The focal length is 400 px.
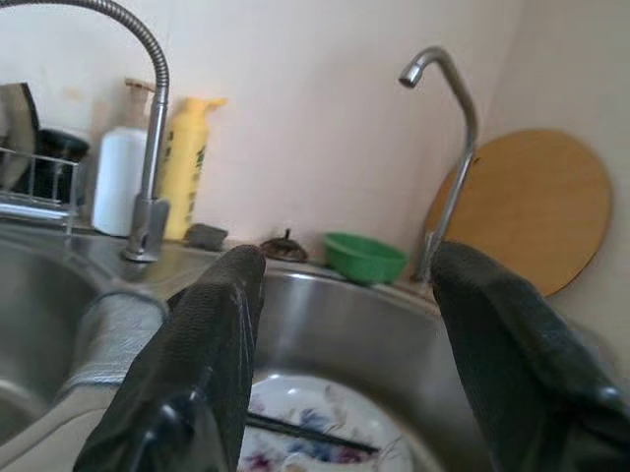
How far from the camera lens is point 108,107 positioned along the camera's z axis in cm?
50.0

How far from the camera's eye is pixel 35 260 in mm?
413

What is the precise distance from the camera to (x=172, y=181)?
1.674ft

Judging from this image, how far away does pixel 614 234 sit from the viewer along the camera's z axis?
0.481m

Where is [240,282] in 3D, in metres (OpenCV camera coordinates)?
(-0.014, 0.010, 0.077)

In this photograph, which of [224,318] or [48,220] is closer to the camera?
[224,318]

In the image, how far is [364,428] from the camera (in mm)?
468

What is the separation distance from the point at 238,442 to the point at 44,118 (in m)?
0.544

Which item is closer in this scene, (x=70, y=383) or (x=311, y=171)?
(x=70, y=383)

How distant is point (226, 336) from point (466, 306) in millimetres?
46

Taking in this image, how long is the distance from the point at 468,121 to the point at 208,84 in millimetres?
374

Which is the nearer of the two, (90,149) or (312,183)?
(90,149)

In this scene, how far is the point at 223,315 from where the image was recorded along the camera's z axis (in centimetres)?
6.7

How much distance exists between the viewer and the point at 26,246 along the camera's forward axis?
0.419m

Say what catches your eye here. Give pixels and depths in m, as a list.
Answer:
- grey cloth [114, 334]: 0.298 m
- flowered plate [296, 403]: 0.477 m

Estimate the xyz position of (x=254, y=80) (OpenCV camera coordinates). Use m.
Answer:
(-0.083, -0.207, 0.552)

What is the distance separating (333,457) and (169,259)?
29.0cm

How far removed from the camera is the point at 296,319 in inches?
21.42
